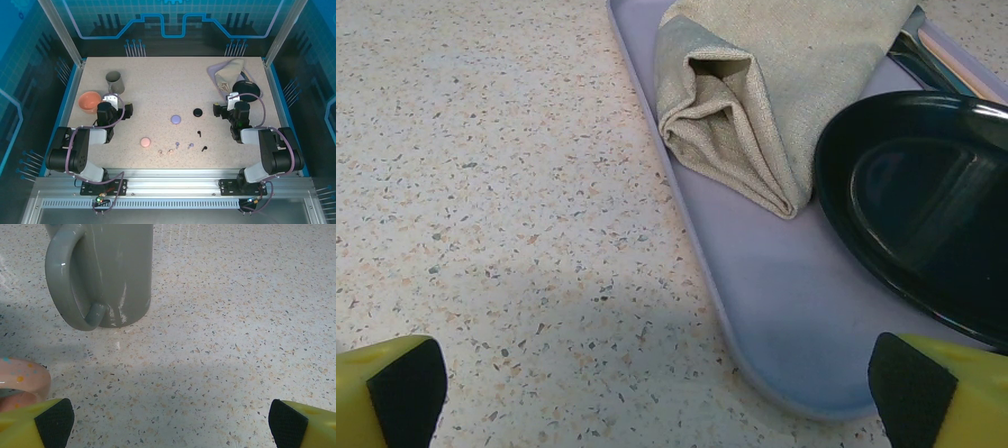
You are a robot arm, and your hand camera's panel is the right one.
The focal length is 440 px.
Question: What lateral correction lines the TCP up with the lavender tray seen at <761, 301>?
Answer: right: 1.7 inches

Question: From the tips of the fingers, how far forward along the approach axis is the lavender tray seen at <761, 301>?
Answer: 2.9 inches

